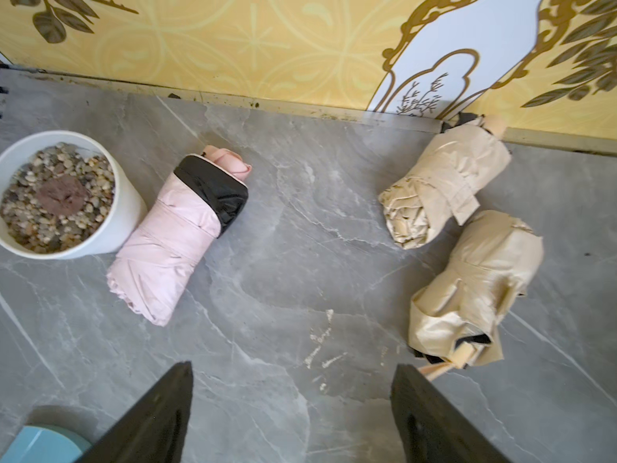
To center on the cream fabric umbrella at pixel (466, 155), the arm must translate right.
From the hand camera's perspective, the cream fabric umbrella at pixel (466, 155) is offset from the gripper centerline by 1.1 inches up.
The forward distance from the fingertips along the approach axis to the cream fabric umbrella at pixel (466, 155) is 8.4 inches.
